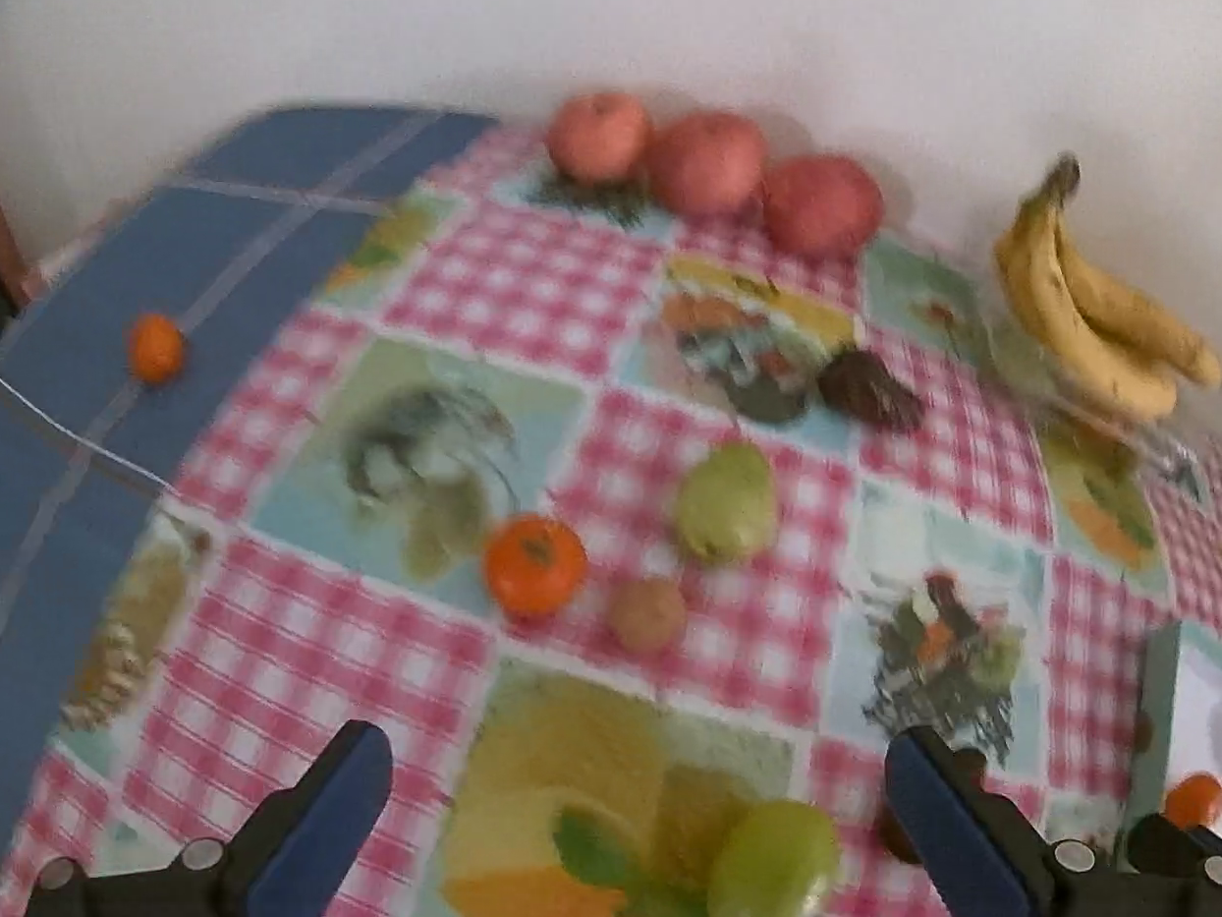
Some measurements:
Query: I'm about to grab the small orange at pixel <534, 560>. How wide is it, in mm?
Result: about 35 millimeters
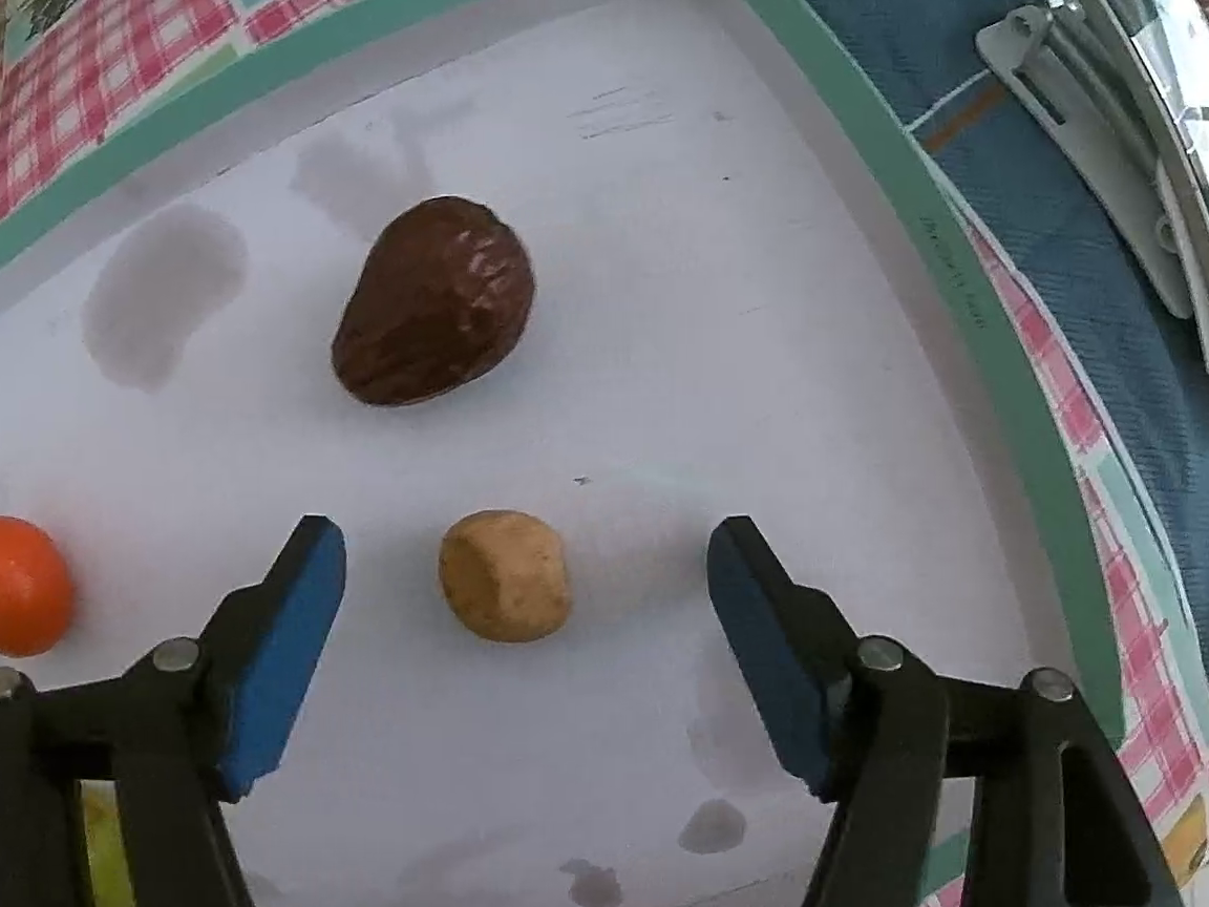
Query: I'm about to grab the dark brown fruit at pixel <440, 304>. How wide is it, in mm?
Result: about 33 millimeters
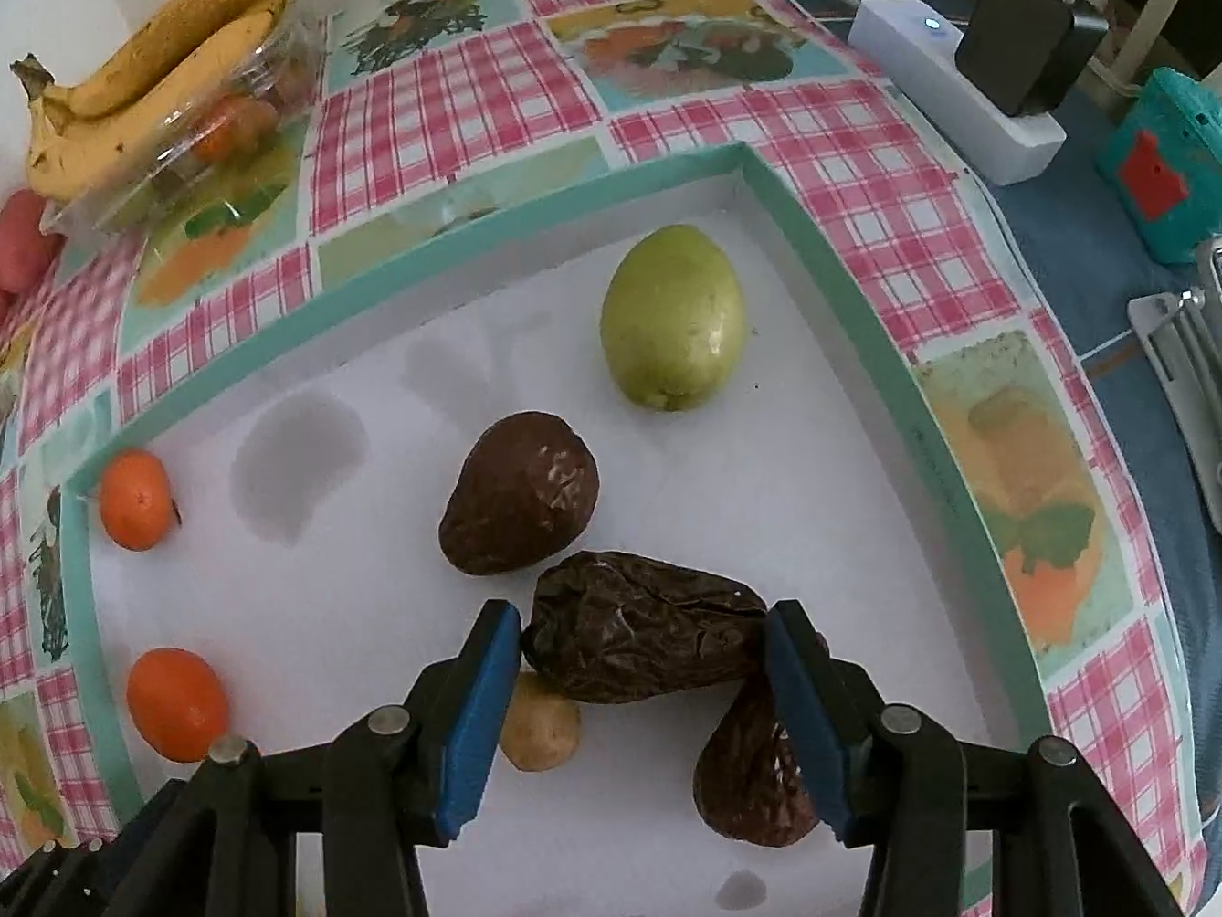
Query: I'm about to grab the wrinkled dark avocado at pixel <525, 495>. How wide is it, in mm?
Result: about 34 millimeters
